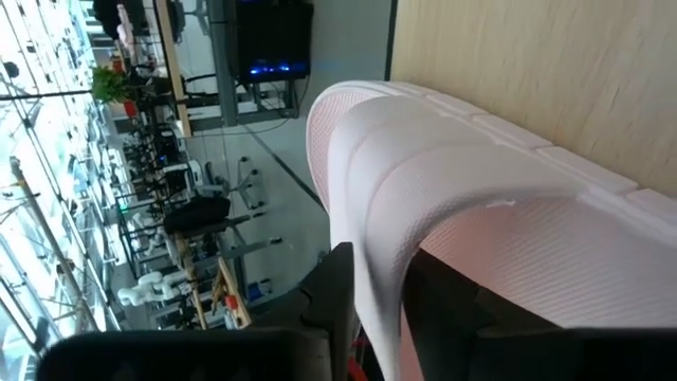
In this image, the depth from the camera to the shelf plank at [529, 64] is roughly 110 mm.
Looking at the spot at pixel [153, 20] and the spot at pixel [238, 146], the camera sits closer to the spot at pixel [153, 20].
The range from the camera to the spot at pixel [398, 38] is 156 mm.
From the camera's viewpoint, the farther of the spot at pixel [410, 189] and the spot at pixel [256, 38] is the spot at pixel [256, 38].
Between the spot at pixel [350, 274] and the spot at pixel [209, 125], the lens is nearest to the spot at pixel [350, 274].
